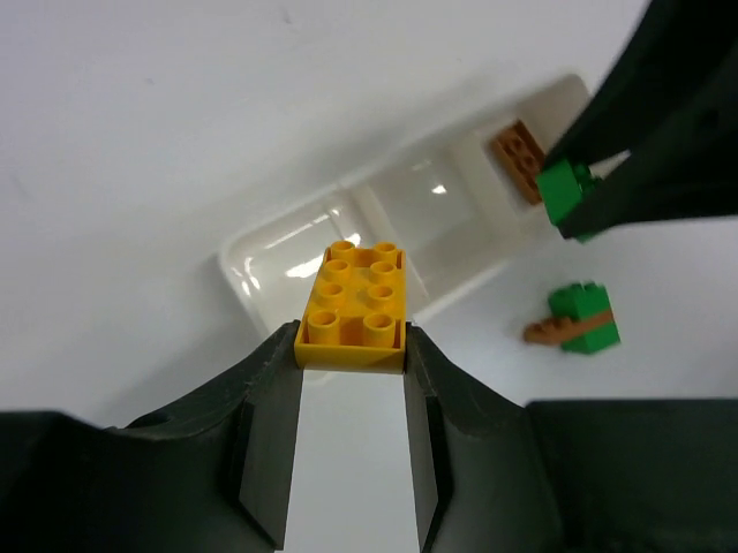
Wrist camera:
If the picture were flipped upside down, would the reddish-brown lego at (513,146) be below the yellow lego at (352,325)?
yes

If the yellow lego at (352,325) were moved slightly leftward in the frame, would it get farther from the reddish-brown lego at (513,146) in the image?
yes

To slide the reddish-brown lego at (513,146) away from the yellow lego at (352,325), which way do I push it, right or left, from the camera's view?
right

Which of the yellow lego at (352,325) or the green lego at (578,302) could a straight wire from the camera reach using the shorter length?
the yellow lego

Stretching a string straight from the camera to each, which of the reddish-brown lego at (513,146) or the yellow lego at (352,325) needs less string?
the yellow lego

